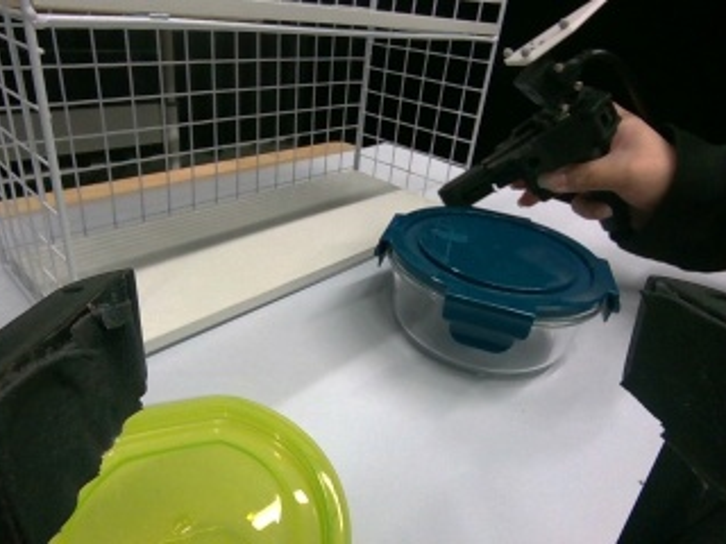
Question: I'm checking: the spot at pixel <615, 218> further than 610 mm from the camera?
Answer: No

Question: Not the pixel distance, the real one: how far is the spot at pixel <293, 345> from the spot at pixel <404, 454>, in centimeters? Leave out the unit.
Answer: 10.6

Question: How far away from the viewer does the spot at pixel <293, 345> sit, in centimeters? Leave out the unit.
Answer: 32.9

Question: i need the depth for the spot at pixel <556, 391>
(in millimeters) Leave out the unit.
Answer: 323

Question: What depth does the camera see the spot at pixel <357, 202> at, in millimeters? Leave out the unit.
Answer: 528

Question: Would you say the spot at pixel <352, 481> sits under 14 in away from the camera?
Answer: Yes

